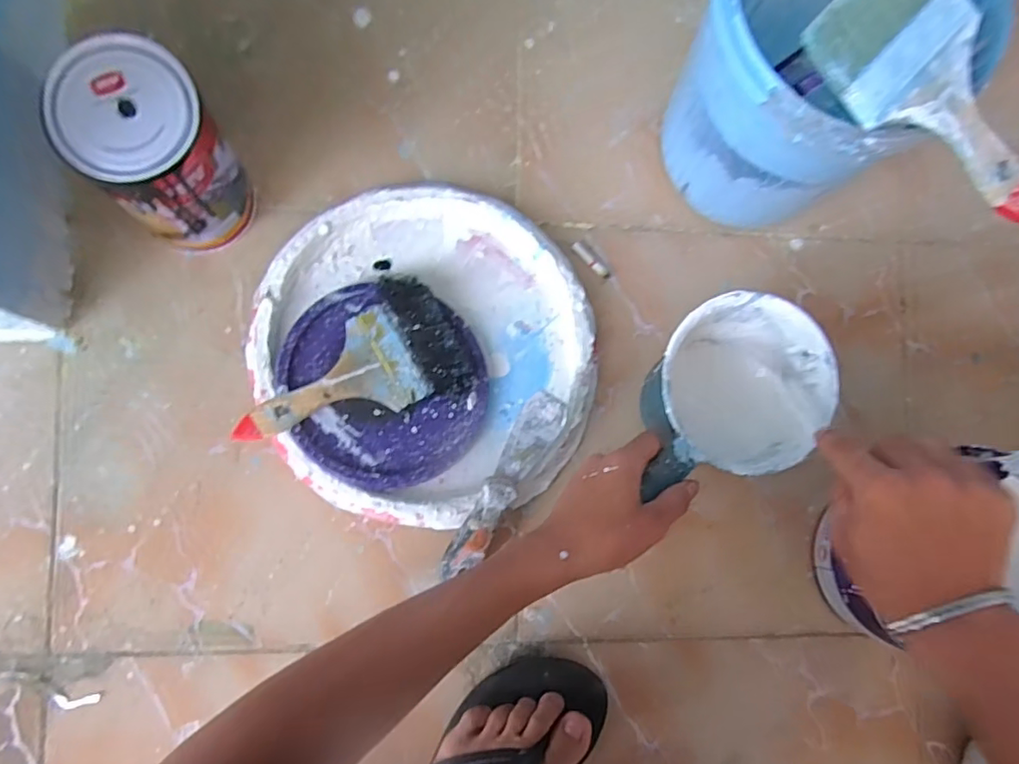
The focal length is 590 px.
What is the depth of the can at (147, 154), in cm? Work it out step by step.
Edges: (55, 60), (252, 214)
Real size ≈ 20.2 cm
Size in the image = √((252 − 55)² + (214 − 60)²) = 250 px
Depth = focal length × real size ÷ size in the image = 590 × 20.2 ÷ 250 = 47.7 cm
